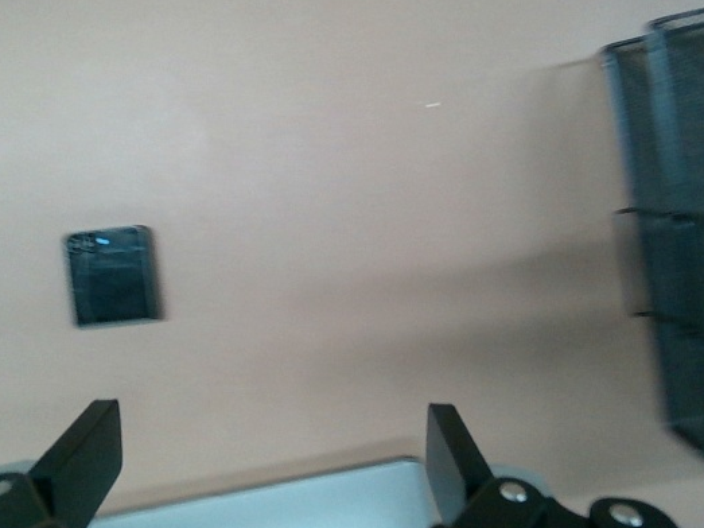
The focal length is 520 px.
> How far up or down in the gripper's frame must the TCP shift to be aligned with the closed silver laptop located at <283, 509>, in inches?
Down 9 in.
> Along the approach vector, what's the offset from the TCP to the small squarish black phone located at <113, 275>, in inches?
About 11 in.
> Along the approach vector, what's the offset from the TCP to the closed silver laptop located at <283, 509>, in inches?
About 10 in.
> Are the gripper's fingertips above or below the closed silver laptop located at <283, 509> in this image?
Above.
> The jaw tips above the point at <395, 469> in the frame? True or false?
True.
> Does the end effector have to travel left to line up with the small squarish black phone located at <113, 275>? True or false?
True.
